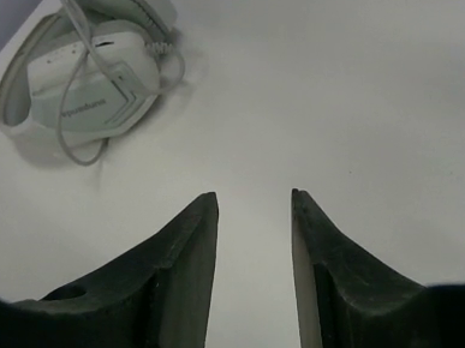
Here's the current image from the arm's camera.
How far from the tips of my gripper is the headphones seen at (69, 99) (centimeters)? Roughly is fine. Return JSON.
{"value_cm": 27}

